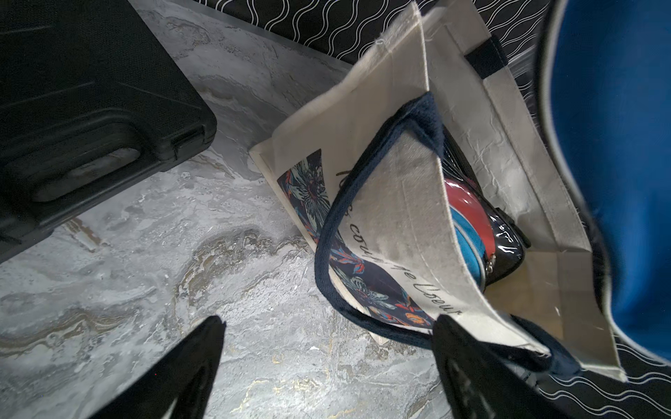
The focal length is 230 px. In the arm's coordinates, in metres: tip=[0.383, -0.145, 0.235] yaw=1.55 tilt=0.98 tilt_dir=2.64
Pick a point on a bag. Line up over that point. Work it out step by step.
Bag: at (383, 144)
Spot straight below the gripper: (220, 309)
Offset right in the image: about 0.037 m
Offset up in the image: about 0.096 m
Image right, in the arm's axes = (cos(yaw), sin(yaw)) = (cos(1.55), sin(1.55)) = (0.021, 1.000)
Image up, in the arm's axes = (-sin(yaw), cos(yaw)) = (-1.000, 0.021)
Move = offset right * image right + offset up * image up = 0.037 * (0.021, 1.000) + 0.096 * (-1.000, 0.021) = (-0.095, 0.039) m
New position = tip + move = (0.383, -0.145) + (-0.095, 0.039) = (0.288, -0.106) m
Length of the move = sqrt((-0.095)^2 + 0.039^2) = 0.103 m
Lined up before the move (within 0.02 m)? 0.103 >= 0.02, so no
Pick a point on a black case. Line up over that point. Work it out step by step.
Black case: at (96, 92)
Spot straight below the gripper: (220, 309)
Offset right in the image: about -0.135 m
Offset up in the image: about 0.164 m
Image right, in the arm's axes = (cos(yaw), sin(yaw)) = (cos(1.55), sin(1.55)) = (0.021, 1.000)
Image up, in the arm's axes = (-sin(yaw), cos(yaw)) = (-1.000, 0.021)
Move = offset right * image right + offset up * image up = -0.135 * (0.021, 1.000) + 0.164 * (-1.000, 0.021) = (-0.167, -0.132) m
New position = tip + move = (0.383, -0.145) + (-0.167, -0.132) = (0.216, -0.277) m
Length of the move = sqrt((-0.167)^2 + (-0.132)^2) = 0.213 m
Lined up before the move (within 0.02 m)? 0.213 >= 0.02, so no
